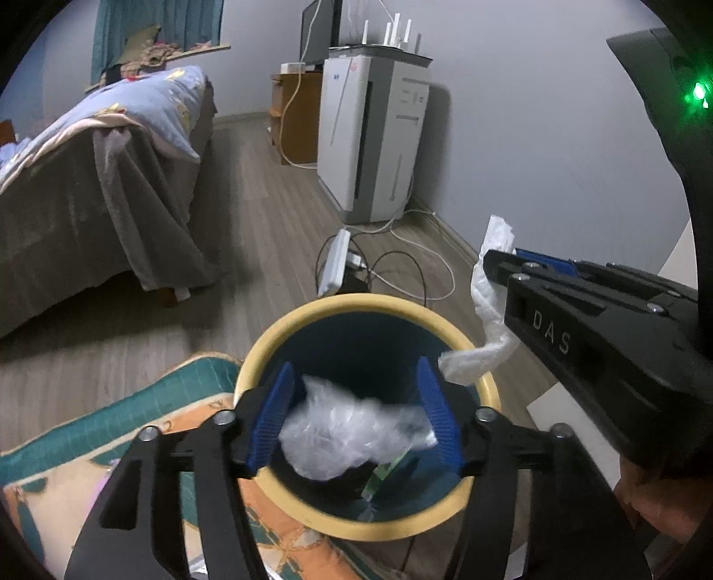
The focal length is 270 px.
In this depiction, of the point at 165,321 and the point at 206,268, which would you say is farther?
the point at 206,268

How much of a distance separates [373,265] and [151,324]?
2.065ft

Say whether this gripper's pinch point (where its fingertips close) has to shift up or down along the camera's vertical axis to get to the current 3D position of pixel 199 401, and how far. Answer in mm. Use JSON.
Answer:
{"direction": "down", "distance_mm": 73}

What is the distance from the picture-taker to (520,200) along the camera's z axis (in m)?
0.56

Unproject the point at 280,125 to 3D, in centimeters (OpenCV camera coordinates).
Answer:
(-38.3, -84.8, 114.9)

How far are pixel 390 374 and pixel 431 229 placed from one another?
666mm

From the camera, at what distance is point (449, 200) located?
809 millimetres

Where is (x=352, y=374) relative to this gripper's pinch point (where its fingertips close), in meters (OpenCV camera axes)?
(-0.006, 0.079, 0.254)

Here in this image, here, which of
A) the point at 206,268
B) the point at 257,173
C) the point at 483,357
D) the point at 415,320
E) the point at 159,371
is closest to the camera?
the point at 483,357

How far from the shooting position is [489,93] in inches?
20.50

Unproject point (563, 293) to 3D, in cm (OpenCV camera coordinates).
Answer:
(6.5, 0.0, 6.9)

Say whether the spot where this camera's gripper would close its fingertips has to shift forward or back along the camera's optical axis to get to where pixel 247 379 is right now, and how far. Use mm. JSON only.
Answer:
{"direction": "forward", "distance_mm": 101}

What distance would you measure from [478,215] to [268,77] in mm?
2629

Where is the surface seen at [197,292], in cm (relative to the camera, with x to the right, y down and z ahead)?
(-41.9, -0.8, 63.7)

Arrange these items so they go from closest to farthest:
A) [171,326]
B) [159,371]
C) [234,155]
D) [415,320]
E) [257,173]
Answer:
1. [415,320]
2. [159,371]
3. [171,326]
4. [257,173]
5. [234,155]

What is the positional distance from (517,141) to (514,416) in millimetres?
643

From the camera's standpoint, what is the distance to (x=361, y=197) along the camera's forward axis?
0.86 m

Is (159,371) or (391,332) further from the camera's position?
(159,371)

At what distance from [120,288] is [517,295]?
3.035 feet

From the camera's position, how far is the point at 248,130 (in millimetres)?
1867

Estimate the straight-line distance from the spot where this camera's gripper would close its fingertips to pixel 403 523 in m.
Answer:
0.15

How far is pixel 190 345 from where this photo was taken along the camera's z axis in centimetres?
52.9

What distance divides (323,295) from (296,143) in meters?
0.98

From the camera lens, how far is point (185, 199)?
0.69 metres

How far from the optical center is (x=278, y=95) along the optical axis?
3.584 ft

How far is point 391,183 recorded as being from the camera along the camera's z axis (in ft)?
2.82

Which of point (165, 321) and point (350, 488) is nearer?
point (350, 488)
